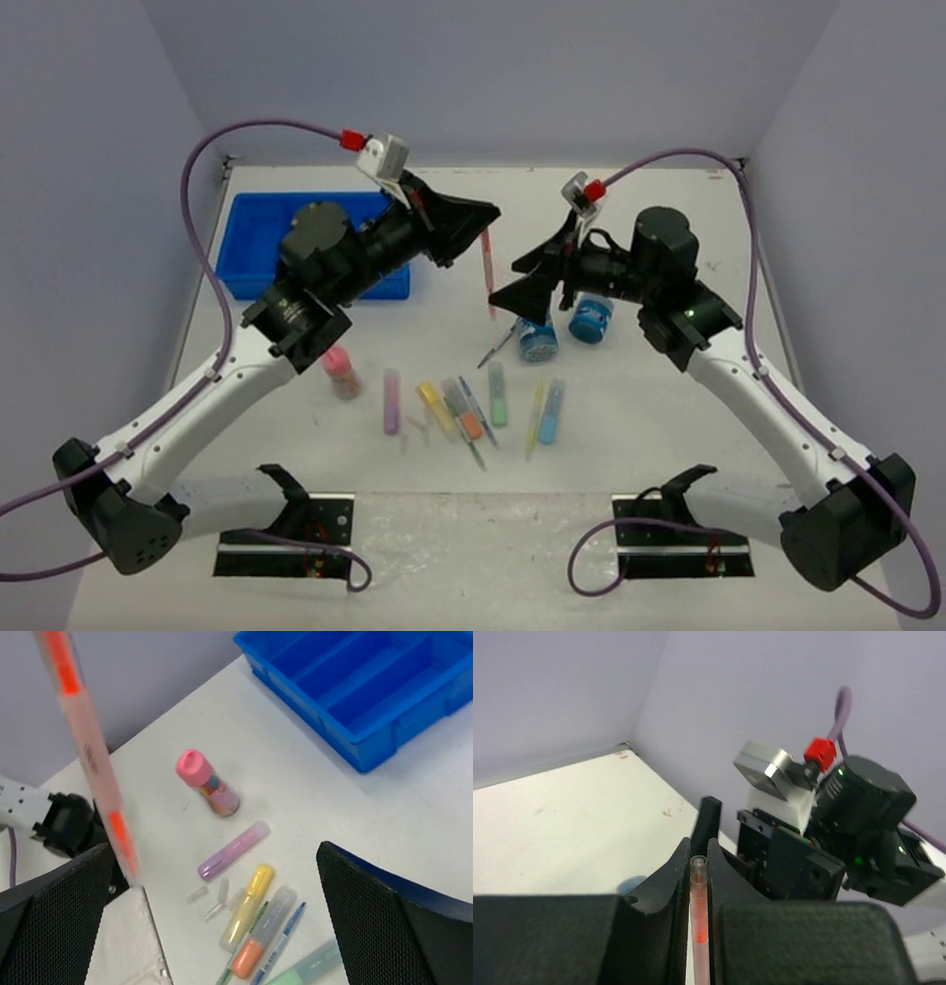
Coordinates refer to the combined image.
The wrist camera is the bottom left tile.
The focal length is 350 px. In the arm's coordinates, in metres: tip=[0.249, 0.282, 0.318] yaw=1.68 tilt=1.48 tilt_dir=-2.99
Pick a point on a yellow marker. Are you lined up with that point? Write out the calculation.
Yellow marker: at (248, 905)
Going straight down, the gripper lands at: (343, 956)
Error right in the image ≈ -0.102 m
Error up in the image ≈ 0.067 m
Image right, in the arm's axes = (cos(yaw), sin(yaw)) = (cos(1.68), sin(1.68)) = (-0.109, 0.994)
Image up, in the arm's axes = (-sin(yaw), cos(yaw)) = (-0.994, -0.109)
Move = error right × image right + error up × image up = -0.102 × (-0.109, 0.994) + 0.067 × (-0.994, -0.109) = (-0.055, -0.109) m
Target = tip + move = (0.249, 0.282) + (-0.055, -0.109) = (0.194, 0.173) m
Distance to move = √((-0.055)² + (-0.109)²) = 0.122 m
Lined up (within 0.02 m)? 0.122 ≥ 0.02, so no
